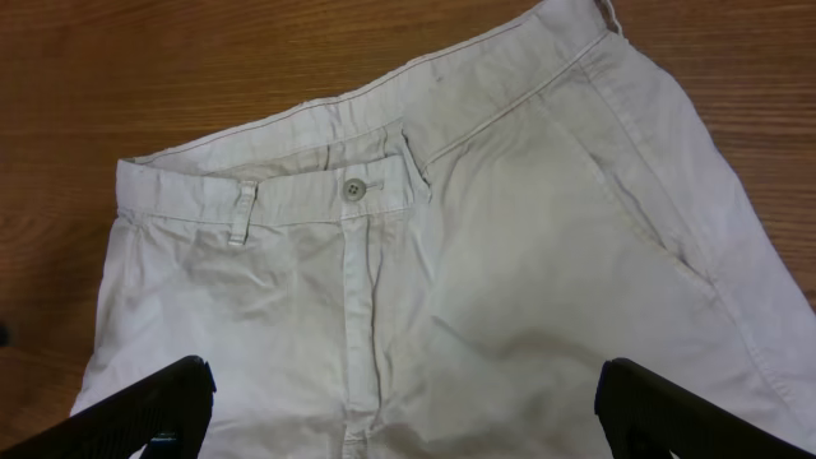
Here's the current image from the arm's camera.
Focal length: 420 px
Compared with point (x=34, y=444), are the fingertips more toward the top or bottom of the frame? Top
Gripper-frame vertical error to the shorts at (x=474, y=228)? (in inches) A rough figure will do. Down by 2 inches
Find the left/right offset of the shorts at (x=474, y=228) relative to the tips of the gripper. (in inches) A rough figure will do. Right by 2 inches
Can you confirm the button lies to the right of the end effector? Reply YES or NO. NO
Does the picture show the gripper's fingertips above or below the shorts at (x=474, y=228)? Below
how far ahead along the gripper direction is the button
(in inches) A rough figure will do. 9 inches
